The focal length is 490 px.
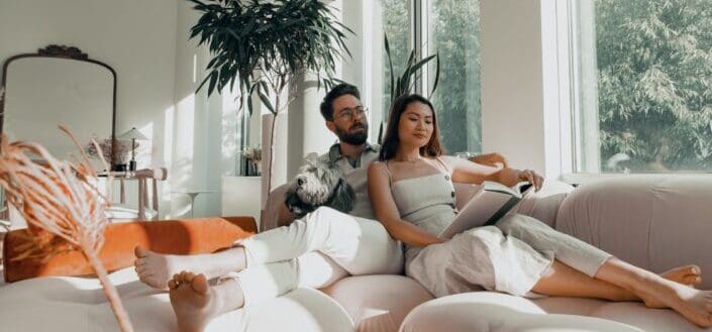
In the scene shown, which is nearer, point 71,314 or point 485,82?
point 71,314

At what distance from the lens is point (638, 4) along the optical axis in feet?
7.86

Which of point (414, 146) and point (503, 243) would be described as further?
point (414, 146)

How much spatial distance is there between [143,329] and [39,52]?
5645mm

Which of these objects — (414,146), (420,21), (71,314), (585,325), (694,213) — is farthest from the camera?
(420,21)

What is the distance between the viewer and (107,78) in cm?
591

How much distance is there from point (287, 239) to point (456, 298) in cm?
57

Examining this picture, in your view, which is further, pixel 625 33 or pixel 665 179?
pixel 625 33

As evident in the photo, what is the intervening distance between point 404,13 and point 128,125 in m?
3.78

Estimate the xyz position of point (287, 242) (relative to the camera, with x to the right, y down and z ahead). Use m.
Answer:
(-0.22, 0.25, 1.58)

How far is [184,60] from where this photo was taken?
6207 millimetres

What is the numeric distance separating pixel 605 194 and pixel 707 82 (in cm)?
91

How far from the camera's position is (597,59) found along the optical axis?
2615 millimetres

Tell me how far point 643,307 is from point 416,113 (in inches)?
44.6

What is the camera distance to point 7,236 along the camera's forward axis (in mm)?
1495

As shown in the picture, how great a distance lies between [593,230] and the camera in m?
1.74

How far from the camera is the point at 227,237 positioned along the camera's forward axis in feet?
5.96

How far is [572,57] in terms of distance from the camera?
8.90 feet

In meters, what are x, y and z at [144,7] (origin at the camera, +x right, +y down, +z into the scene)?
(-2.67, -2.00, 6.20)

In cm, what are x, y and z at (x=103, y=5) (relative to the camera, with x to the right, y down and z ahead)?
(-306, -195, 595)

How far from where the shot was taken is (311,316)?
4.37 ft

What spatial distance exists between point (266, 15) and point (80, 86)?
376cm

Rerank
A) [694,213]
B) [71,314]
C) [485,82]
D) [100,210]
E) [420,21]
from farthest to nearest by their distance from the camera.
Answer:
[420,21]
[485,82]
[694,213]
[71,314]
[100,210]
